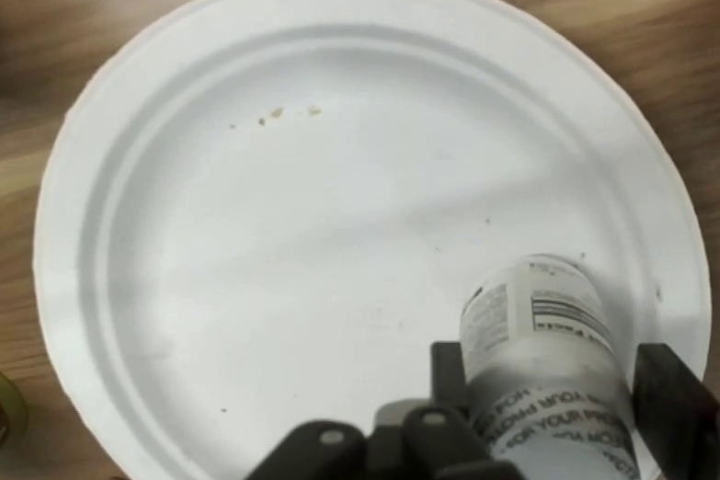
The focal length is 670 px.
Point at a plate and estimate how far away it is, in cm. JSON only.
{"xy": [280, 242], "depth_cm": 23.3}
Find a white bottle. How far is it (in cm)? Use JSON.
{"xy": [542, 312], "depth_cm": 17.6}
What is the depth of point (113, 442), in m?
0.252
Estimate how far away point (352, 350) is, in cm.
24.3
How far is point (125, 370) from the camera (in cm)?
25.3
